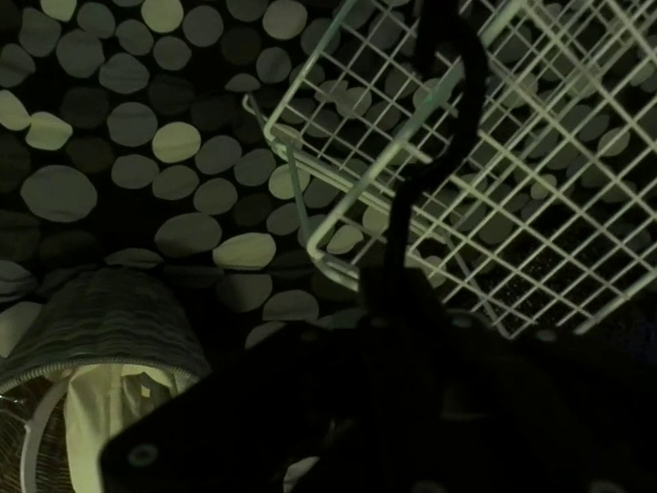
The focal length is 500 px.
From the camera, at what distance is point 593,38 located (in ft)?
2.074

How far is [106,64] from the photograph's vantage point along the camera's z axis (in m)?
0.524

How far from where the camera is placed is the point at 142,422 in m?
0.090

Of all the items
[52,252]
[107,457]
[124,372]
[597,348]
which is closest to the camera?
[107,457]

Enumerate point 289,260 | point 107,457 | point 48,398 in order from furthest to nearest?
point 289,260
point 48,398
point 107,457

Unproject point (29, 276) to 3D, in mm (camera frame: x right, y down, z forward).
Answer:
(-392, 40, 636)

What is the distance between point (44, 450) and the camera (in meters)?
0.475

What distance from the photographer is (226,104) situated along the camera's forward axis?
22.55 inches

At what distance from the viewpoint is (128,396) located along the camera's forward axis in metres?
0.539

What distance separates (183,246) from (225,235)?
58mm

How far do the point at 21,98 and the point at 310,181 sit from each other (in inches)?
13.62

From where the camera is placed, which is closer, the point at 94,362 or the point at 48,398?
the point at 94,362

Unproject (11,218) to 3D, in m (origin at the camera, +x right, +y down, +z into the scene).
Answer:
(-0.388, -0.035, 0.594)

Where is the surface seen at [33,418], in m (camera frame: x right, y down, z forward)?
(-0.283, 0.164, 0.465)

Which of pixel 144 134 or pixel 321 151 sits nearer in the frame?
pixel 144 134

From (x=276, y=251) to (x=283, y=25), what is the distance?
298mm

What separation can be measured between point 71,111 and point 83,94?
1.03 inches

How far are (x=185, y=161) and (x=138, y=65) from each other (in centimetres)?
11.8

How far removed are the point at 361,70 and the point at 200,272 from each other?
34.1 cm

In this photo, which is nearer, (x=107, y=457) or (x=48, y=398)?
(x=107, y=457)

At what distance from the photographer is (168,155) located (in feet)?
1.928

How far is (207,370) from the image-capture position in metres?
0.531

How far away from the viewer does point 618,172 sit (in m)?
0.756
